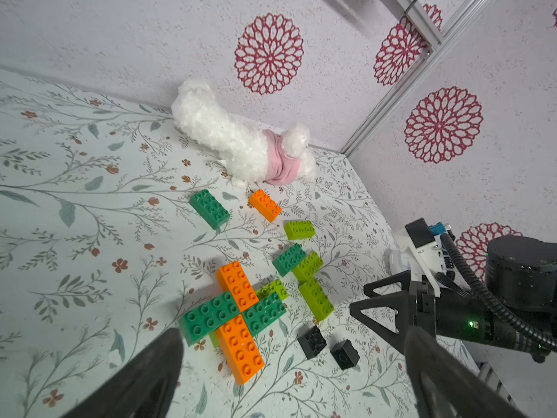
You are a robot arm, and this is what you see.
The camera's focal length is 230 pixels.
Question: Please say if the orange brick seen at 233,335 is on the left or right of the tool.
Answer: Left

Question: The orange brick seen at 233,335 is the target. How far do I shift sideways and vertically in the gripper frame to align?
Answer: Left by 3.1 in, then down by 7.0 in

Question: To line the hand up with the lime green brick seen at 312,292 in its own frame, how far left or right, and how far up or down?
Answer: Right by 1.0 in, then down by 8.8 in

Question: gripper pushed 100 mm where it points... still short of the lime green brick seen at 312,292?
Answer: Yes

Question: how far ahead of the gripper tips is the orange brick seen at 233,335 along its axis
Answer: Roughly 5.1 in

